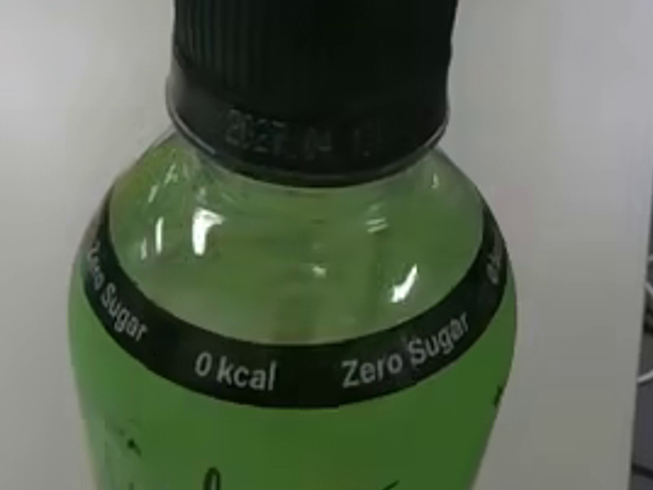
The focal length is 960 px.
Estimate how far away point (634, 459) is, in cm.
124.9
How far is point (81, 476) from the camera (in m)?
0.290
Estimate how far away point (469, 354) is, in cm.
12.0
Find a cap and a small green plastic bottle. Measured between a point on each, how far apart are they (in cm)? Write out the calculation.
Cap: at (303, 28), depth: about 9.2 cm
Small green plastic bottle: at (291, 364), depth: about 11.1 cm
Gap across the image: about 3.4 cm
Depth gap = 11.1 - 9.2 = 1.9 cm
Straight-line distance = sqrt(gap across the image^2 + depth gap^2) = sqrt(3.4^2 + 1.9^2) = 3.9 cm
